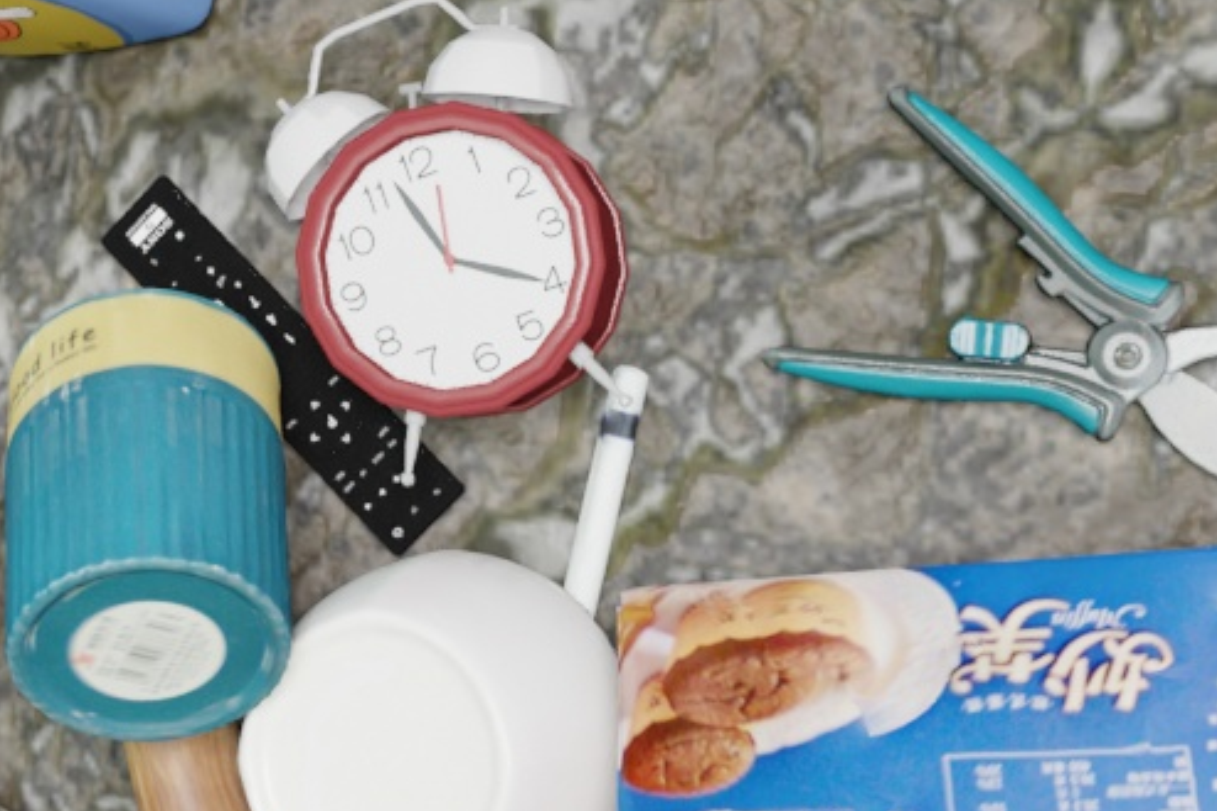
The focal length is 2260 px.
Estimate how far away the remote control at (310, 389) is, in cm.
70.5
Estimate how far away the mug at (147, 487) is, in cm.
65.9
